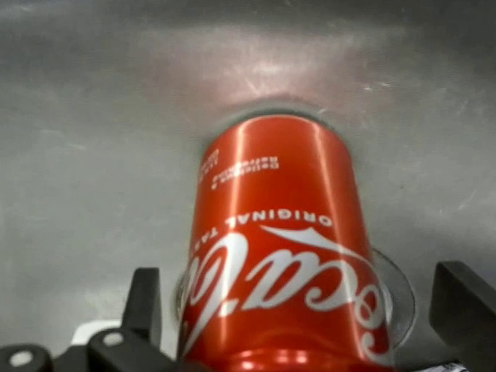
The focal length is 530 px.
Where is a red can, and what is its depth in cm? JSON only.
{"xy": [281, 295], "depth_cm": 12.6}
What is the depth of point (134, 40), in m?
0.168
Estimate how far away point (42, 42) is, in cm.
17.0
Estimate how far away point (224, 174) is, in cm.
16.7
